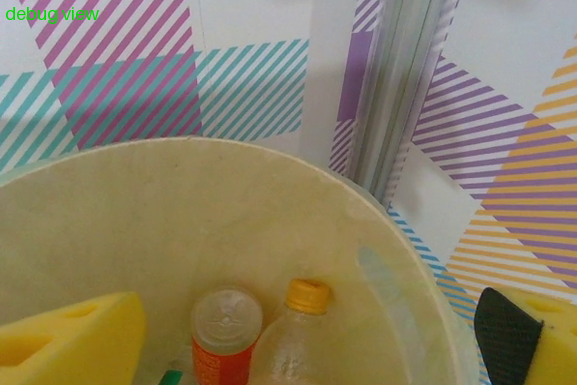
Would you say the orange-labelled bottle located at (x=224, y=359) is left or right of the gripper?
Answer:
left
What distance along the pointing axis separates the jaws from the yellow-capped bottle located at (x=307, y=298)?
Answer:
approximately 13.2 centimeters
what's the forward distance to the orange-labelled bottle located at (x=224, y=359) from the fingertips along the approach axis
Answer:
approximately 12.6 centimeters
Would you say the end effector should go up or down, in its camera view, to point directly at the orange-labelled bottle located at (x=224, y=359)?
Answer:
down
